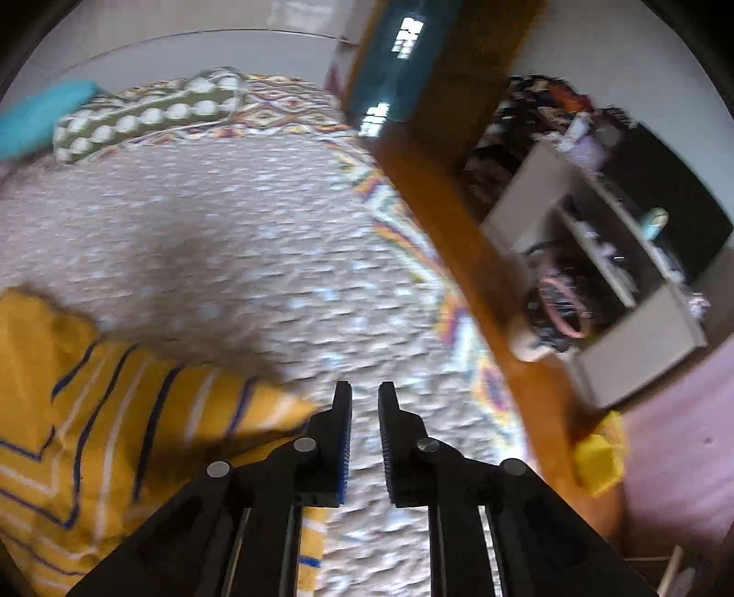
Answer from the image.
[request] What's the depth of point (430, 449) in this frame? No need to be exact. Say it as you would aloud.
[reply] Seven centimetres.
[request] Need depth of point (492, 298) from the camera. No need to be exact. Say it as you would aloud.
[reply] One hundred twelve centimetres.
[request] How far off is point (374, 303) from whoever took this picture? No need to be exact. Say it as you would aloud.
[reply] Twenty-two centimetres.
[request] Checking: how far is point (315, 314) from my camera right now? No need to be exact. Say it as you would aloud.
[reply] Twenty centimetres.
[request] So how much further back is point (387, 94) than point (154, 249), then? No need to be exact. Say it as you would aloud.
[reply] One hundred ninety-nine centimetres.
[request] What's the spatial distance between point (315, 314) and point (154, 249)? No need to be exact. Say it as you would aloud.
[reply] Sixteen centimetres.
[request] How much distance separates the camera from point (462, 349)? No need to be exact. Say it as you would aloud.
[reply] Twenty-two centimetres.
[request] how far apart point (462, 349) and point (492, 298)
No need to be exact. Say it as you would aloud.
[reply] One hundred three centimetres.
